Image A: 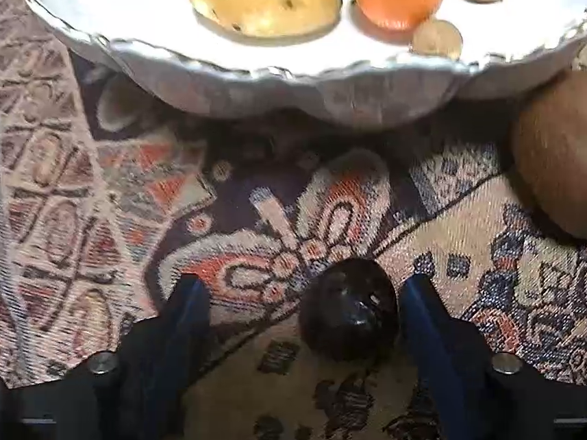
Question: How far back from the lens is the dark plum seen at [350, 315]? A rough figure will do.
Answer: Its depth is about 105 mm.

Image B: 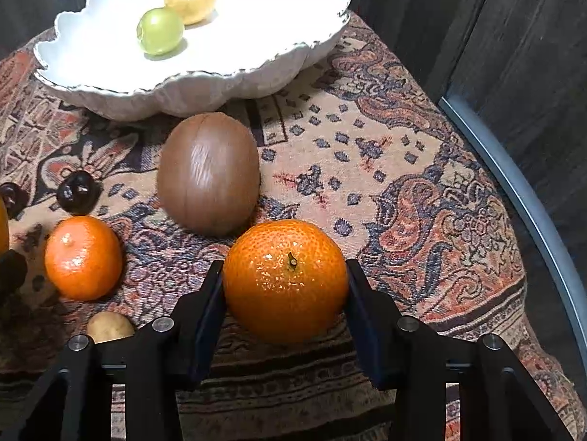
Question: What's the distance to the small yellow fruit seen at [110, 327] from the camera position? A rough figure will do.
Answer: About 112 mm.

